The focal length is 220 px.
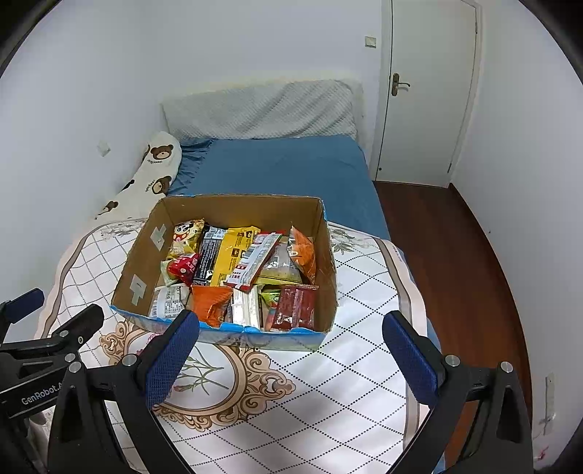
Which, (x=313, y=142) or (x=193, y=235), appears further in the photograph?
(x=313, y=142)

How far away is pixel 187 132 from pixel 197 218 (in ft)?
5.390

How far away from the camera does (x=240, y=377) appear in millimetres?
317

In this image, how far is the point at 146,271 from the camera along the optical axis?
37.8cm

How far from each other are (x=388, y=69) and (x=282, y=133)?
1.043 metres

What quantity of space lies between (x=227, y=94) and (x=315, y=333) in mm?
1812

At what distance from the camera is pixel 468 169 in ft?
5.114

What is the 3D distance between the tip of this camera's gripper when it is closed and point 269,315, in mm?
250

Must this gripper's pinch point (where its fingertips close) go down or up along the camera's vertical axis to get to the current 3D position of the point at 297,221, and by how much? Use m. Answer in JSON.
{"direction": "up", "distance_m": 0.092}

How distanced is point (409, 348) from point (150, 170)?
5.374ft

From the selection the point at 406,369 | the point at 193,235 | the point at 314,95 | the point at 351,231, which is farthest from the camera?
the point at 314,95

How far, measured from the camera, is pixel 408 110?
1.431m

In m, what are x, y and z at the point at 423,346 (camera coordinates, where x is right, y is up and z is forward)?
(0.056, -0.040, 0.073)

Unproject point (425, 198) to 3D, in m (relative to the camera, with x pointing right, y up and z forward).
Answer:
(1.333, 0.486, 1.833)

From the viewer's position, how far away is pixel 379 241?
1.772 ft

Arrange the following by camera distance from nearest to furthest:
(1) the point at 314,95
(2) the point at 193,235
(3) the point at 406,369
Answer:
(3) the point at 406,369, (2) the point at 193,235, (1) the point at 314,95

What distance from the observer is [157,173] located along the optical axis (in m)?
1.259

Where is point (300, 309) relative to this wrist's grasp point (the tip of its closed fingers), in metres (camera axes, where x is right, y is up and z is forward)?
(0.020, -0.060, 0.218)

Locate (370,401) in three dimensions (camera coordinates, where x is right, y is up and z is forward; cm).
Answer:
(13.3, -24.5, 28.0)

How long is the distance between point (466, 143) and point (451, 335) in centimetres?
178.3

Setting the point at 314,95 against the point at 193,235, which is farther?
the point at 314,95

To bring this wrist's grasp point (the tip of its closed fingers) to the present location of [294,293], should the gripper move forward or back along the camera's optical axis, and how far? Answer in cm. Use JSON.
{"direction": "forward", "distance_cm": 23.3}

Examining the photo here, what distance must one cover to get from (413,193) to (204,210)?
2044mm

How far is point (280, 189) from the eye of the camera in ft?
3.878

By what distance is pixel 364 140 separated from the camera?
5.562ft

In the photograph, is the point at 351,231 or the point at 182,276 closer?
the point at 182,276

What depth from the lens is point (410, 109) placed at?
1.417 meters
